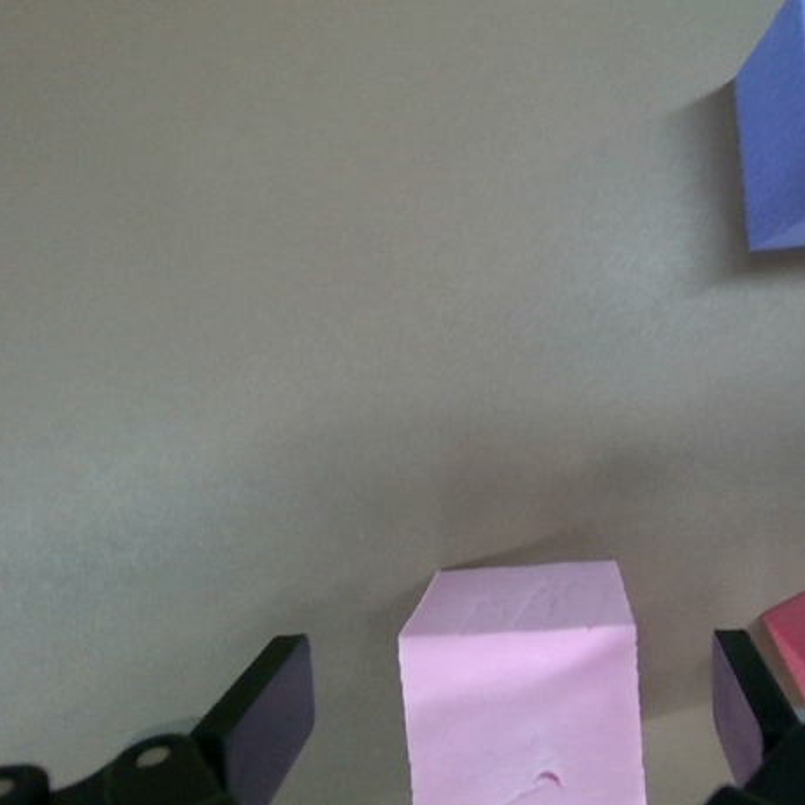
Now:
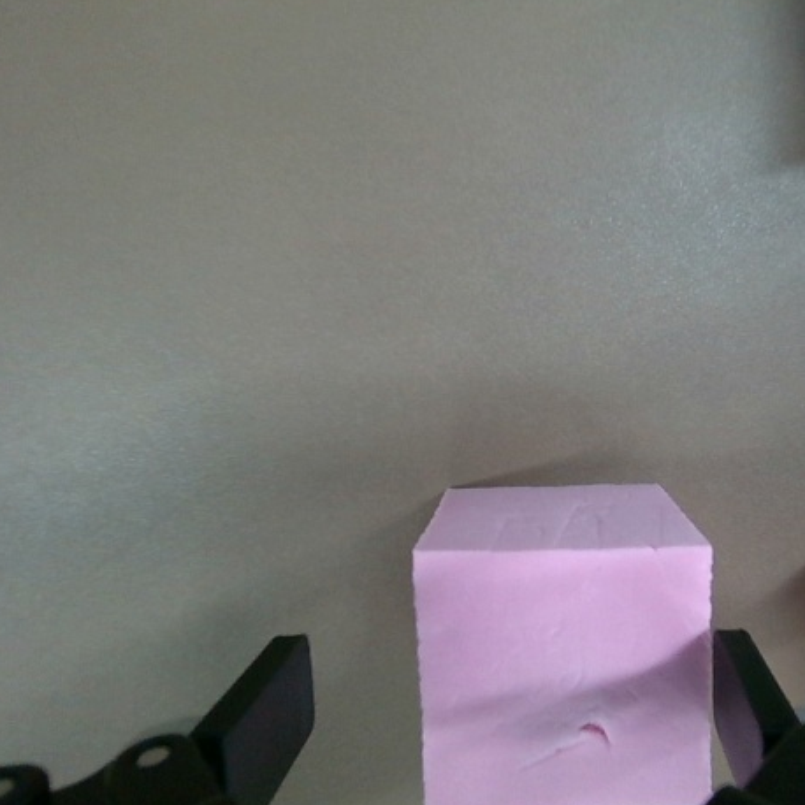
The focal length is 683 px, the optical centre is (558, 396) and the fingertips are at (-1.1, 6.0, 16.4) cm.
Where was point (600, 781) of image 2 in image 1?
out of view
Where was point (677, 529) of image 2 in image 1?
[614, 609]
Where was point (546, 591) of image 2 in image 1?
[506, 664]
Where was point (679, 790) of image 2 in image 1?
out of view
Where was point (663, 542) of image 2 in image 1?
[598, 622]
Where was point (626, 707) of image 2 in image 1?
[574, 758]
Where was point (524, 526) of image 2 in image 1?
[491, 608]
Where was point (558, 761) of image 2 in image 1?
[521, 804]
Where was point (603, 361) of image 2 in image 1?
[562, 459]
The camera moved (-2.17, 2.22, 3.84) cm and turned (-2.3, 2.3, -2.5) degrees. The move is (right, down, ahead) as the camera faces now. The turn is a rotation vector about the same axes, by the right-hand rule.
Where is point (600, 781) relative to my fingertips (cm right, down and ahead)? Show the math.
Same point in image 1: out of view, so can't triangulate
Depth by eye ≈ 14.6 cm
Right of the camera = (x - centre x) * depth / focal length = (600 - 558) * 14.6 / 683 = 0.9 cm
Down from the camera = (y - centre y) * depth / focal length = (781 - 396) * 14.6 / 683 = 8.2 cm
Offset = (right, down, depth) - fingertips = (0.9, 8.2, 14.6) - (-1.1, 6.0, 16.4) = (2.0, 2.2, -1.8) cm
Is that point where the fingertips would close? no
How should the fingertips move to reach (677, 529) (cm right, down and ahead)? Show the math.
Same point in image 1: (614, 609)
Lens distortion: small
With the camera's turn undone = (614, 609) rotated by (2.3, -2.3, 2.5) degrees = (577, 580)
Parallax in x = 577 - 677 = -100 px
Pixels from centre = 577 - 558 = 19 px
Depth = (focal length * move right - pixels from centre * move ahead) / parallax = (683 * (-2.17) - 19 * 3.84) / (-100) = (-1482.11 - 72.96) / (-100) = -1555.07 / (-100) = 15.6 cm
Right of the camera = (x - centre x) * depth / focal length = (677 - 558) * 15.6 / 683 = 2.7 cm
Down from the camera = (y - centre y) * depth / focal length = (529 - 396) * 15.6 / 683 = 3.0 cm
Offset = (right, down, depth) - fingertips = (2.7, 3.0, 15.6) - (-1.1, 6.0, 16.4) = (3.8, -3.0, -0.8) cm
Is that point where the fingertips would close? no
